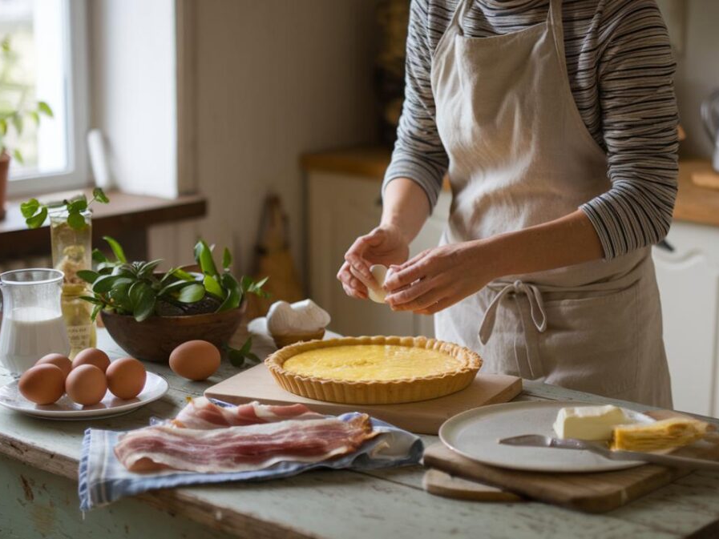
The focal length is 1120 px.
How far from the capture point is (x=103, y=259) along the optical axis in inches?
65.9

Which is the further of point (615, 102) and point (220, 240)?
point (220, 240)

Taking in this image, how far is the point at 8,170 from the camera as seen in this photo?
255 centimetres

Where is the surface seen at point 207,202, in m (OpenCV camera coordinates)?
(-0.39, -0.17, 2.86)

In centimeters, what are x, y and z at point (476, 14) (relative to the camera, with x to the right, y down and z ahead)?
(18, -39, 172)

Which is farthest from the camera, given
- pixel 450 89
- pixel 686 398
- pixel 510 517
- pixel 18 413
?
pixel 686 398

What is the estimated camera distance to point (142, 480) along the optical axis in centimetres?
116

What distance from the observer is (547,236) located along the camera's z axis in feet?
4.90

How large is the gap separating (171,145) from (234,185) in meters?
0.24

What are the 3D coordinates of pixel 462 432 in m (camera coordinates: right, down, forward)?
(0.11, 0.18, 1.24)

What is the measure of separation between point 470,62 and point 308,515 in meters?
0.85

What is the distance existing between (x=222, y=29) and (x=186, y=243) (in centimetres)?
55

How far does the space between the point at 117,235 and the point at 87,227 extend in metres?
1.11

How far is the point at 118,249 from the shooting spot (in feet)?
5.56

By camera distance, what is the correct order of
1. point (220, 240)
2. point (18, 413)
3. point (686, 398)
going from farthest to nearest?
point (220, 240), point (686, 398), point (18, 413)

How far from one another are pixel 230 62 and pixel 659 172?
5.18 ft

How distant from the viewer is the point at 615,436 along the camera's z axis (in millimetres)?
1167

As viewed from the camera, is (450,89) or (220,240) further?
(220,240)

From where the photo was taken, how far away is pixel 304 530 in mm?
1049

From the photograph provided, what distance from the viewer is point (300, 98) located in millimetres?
3088

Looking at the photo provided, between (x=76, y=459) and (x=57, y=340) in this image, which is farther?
(x=57, y=340)

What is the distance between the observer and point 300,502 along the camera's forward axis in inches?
44.0

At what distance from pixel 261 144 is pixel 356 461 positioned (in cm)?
189
